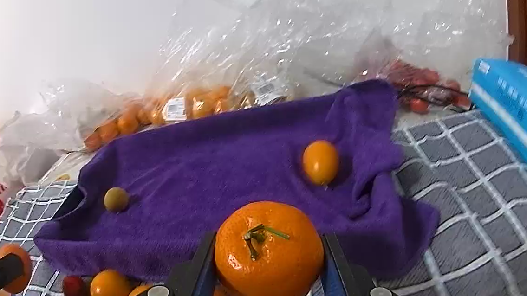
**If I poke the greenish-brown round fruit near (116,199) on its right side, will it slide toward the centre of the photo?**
No

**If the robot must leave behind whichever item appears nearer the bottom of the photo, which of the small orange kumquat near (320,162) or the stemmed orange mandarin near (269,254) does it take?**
The small orange kumquat

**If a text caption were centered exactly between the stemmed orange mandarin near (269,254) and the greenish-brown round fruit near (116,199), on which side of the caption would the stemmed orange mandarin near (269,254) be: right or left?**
Right

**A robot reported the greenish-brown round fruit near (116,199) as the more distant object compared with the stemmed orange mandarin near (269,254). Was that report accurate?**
Yes

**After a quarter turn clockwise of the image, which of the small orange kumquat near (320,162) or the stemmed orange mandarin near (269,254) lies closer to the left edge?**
The stemmed orange mandarin

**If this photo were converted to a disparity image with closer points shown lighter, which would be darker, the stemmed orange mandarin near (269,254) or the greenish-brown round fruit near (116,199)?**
The greenish-brown round fruit

